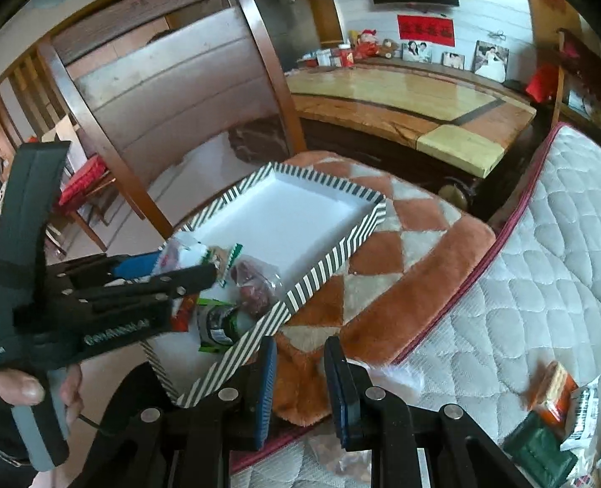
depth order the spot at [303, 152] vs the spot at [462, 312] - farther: spot at [303, 152]
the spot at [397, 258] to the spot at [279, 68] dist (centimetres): 39.9
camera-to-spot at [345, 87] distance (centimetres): 87.9
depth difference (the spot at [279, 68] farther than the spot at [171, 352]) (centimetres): 15.2
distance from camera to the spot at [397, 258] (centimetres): 29.1
